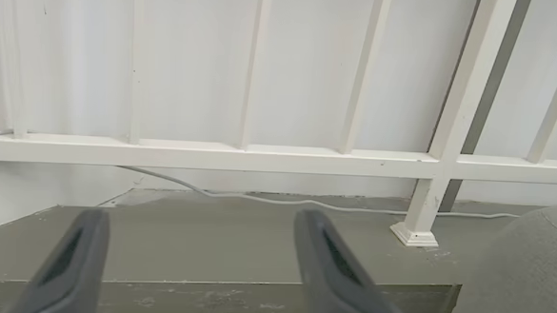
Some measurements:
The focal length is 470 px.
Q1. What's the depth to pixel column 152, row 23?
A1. 948 millimetres

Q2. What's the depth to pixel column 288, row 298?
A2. 816 millimetres

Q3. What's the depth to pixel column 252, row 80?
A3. 811 millimetres

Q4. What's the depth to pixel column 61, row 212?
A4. 876 millimetres

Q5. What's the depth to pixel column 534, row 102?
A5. 1165 millimetres

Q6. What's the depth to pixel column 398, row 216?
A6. 1118 millimetres

